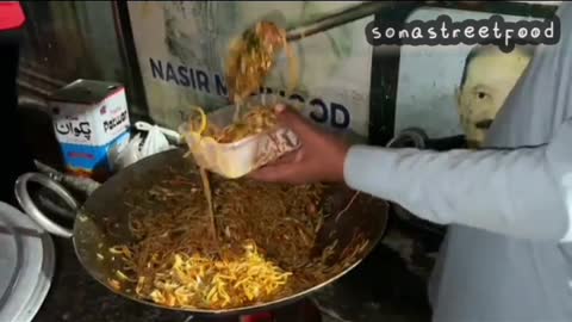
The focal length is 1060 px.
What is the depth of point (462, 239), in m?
1.688
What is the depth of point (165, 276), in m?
1.660
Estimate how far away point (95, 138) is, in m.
2.074
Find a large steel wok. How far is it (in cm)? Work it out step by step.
Location: (155, 171)
Edges: (23, 206), (384, 231)
Size in the image = √((384 − 23)² + (231 − 206)²) = 362 px
Physical size ≈ 59.9 cm
Depth = focal length × physical size ÷ size in the image = 1060 × 59.9 ÷ 362 = 175.4 cm
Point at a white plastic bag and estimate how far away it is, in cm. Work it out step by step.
Location: (147, 147)
Edges: (113, 162), (169, 130)
Size in the image = √((169 − 113)² + (162 − 130)²) = 64 px
Physical size ≈ 12.8 cm
Depth = focal length × physical size ÷ size in the image = 1060 × 12.8 ÷ 64 = 212.0 cm
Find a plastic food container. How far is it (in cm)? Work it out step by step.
Location: (242, 148)
Edges: (191, 150), (294, 135)
Size in the image = √((294 − 191)² + (150 − 135)²) = 104 px
Physical size ≈ 15.7 cm
Depth = focal length × physical size ÷ size in the image = 1060 × 15.7 ÷ 104 = 160.0 cm
